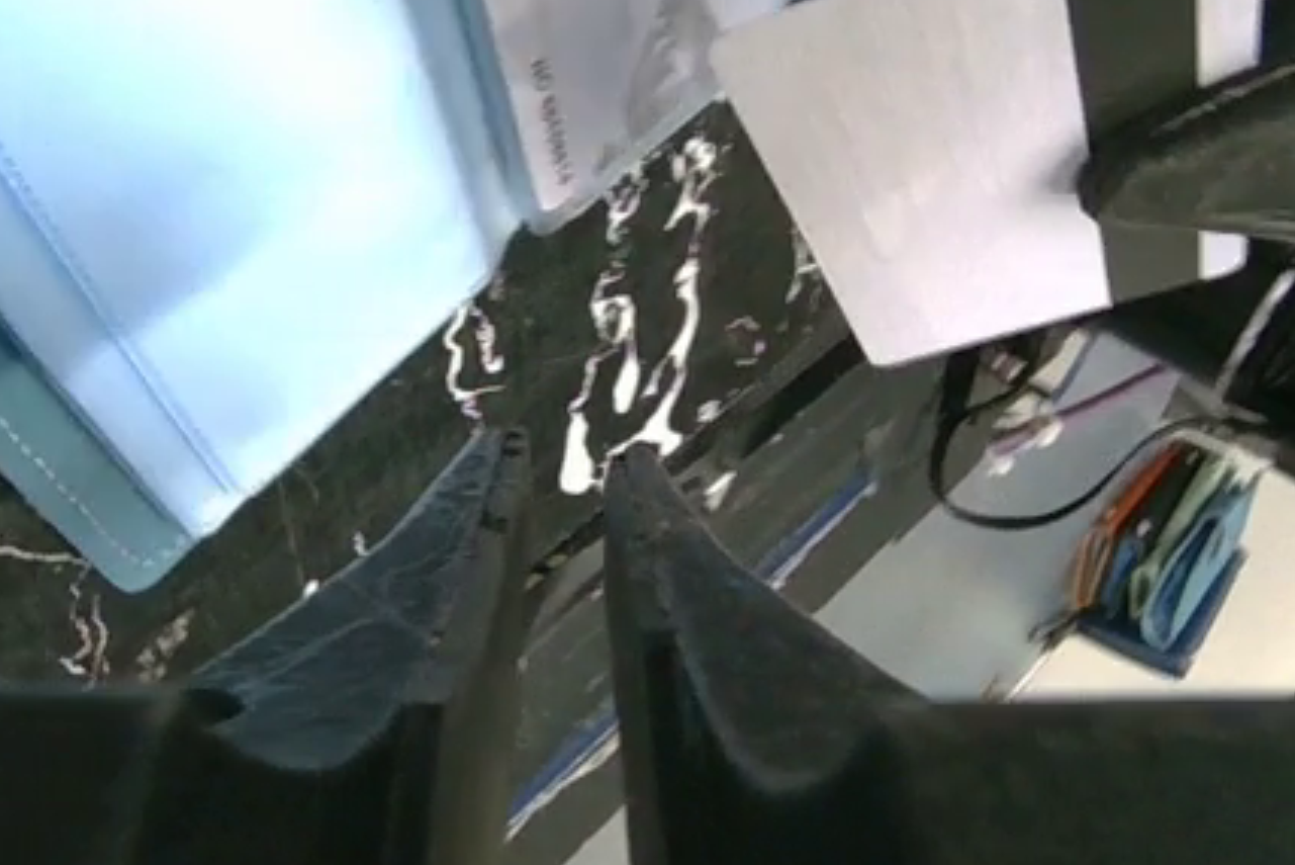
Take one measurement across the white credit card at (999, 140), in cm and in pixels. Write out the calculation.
Physical size ~ 5.3 cm
Edges: (791, 210), (1254, 55)
Size in pixels = sqrt((1254 - 791)**2 + (210 - 55)**2) = 488 px
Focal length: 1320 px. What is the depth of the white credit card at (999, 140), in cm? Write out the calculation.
Distance from the camera = focal length * physical size / size in pixels = 1320 * 5.3 / 488 = 14.3 cm
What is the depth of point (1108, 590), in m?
0.821
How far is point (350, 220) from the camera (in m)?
0.174
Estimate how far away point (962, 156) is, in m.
0.152
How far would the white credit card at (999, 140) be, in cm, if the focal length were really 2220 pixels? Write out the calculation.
Distance from the camera = focal length * physical size / size in pixels = 2220 * 5.3 / 488 = 24.1 cm
